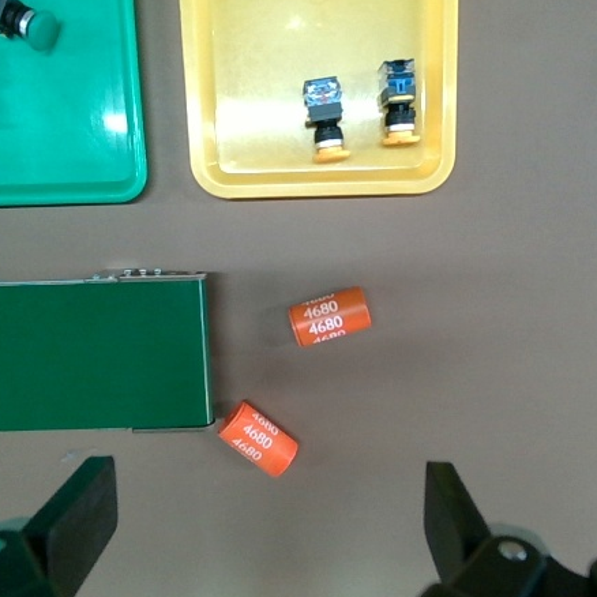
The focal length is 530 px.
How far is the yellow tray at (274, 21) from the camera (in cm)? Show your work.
Physical span ≈ 26.5 cm
Edges: (186, 75), (455, 75)
Apparent span = 455 - 186 = 269 px
Distance from the camera = focal length * physical span / apparent span = 530 * 26.5 / 269 = 52.2 cm
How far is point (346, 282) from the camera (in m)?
0.579
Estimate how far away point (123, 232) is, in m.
0.563
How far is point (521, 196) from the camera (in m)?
0.565
